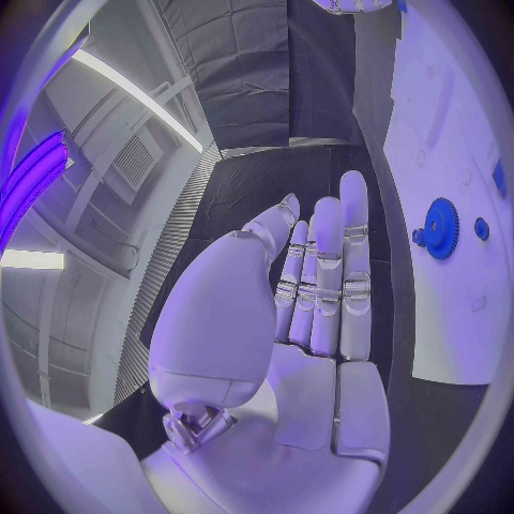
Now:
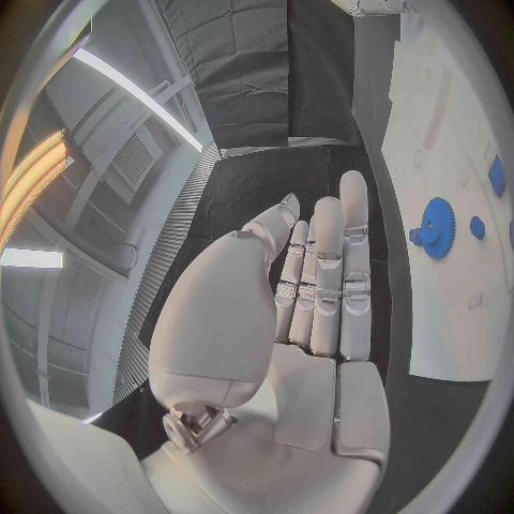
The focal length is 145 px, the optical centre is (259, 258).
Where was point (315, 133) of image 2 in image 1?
[316, 133]
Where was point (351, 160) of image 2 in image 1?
[352, 159]
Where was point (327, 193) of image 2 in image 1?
[327, 193]
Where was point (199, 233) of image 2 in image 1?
[200, 234]
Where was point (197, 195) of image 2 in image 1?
[198, 195]
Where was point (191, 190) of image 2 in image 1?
[191, 190]
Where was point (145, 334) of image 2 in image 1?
[145, 335]
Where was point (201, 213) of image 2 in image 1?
[202, 214]
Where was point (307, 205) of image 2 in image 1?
[308, 204]
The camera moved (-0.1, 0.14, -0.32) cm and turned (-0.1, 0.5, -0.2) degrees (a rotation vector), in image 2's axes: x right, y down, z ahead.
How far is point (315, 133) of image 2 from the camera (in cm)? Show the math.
Same point in image 1: (316, 133)
Lens distortion: too large to triangulate
Depth by eye ≈ 99.6 cm
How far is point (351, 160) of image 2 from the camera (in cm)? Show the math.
Same point in image 1: (352, 159)
Lens distortion: too large to triangulate
Depth by eye ≈ 83.5 cm
